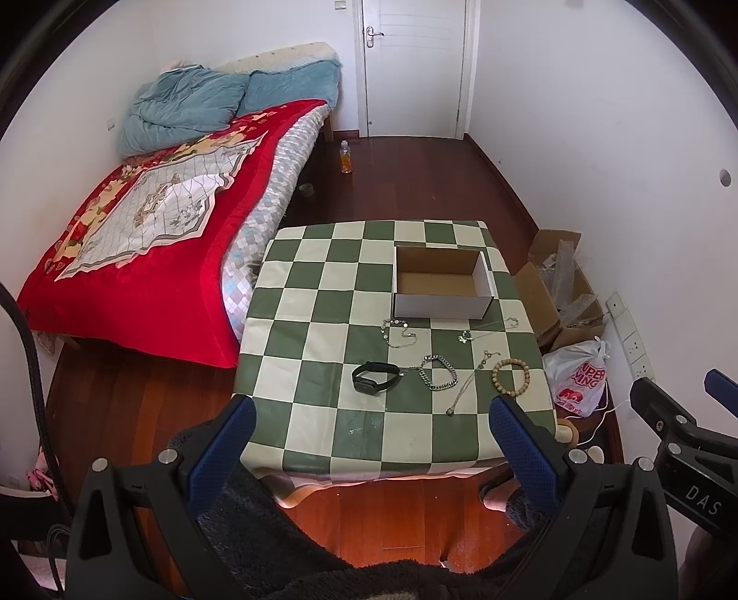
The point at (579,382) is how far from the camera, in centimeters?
69 cm

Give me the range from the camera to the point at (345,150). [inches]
63 in

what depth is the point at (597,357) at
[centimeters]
63 cm

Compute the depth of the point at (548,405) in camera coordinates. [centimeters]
41 cm

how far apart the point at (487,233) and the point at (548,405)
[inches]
18 in

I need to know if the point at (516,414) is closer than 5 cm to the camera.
Nope

